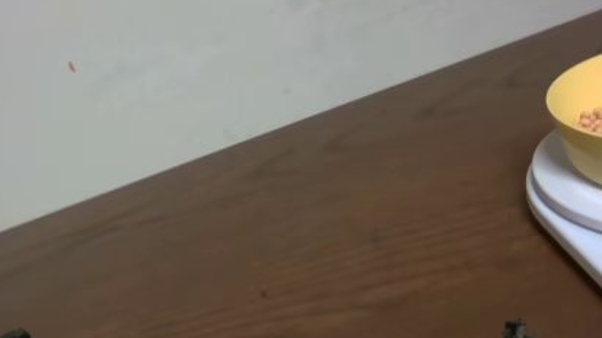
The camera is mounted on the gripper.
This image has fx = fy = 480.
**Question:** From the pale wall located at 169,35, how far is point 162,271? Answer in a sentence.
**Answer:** That's roughly 28.3 centimetres.

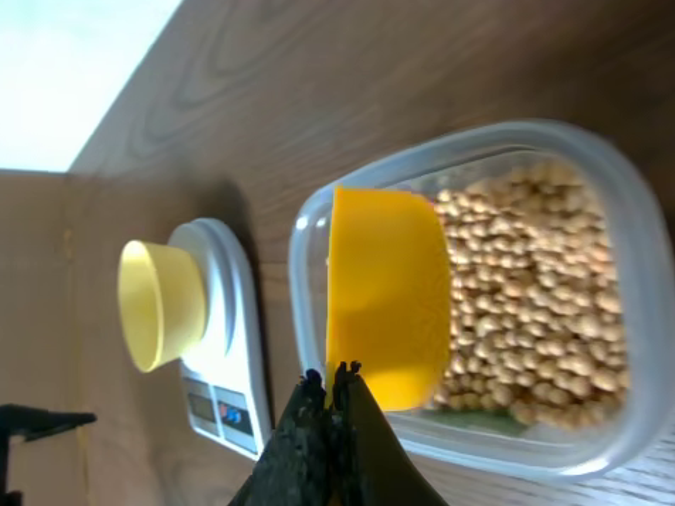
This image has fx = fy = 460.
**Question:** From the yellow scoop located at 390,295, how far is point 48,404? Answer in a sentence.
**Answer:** That's roughly 116.4 centimetres.

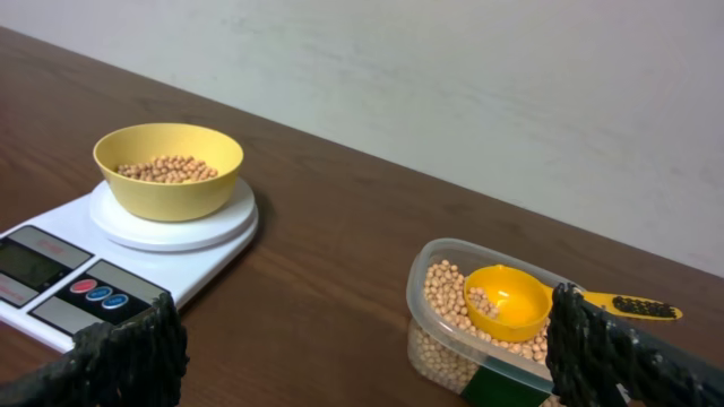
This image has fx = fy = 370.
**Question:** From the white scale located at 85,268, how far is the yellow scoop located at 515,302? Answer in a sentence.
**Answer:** That's roughly 34.2 centimetres.

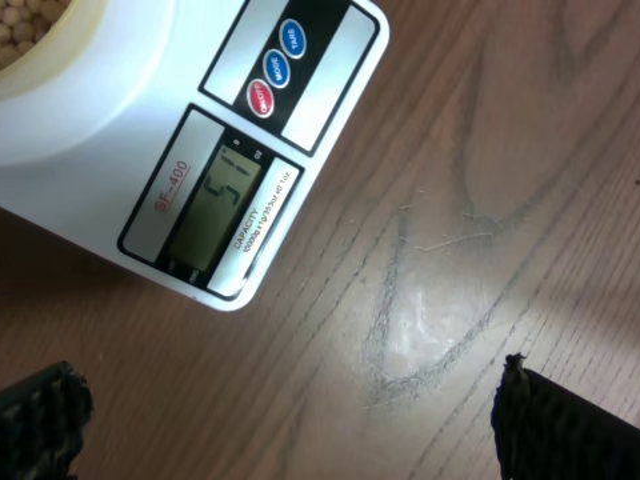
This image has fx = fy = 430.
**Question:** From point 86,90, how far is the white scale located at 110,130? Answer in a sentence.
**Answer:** That's roughly 2.2 centimetres.

